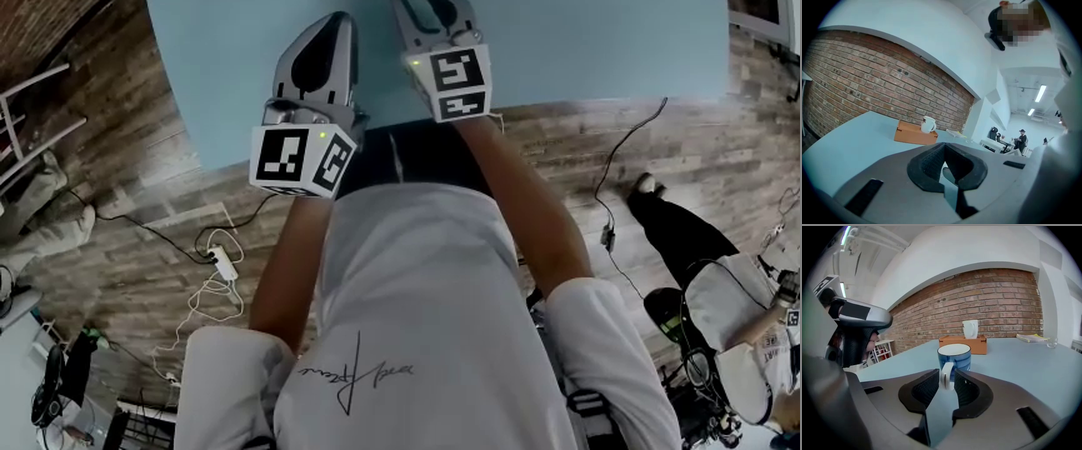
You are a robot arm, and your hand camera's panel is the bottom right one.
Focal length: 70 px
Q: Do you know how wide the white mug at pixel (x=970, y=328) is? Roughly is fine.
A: 7 cm
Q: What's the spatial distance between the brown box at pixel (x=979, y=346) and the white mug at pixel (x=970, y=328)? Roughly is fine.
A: 8 cm
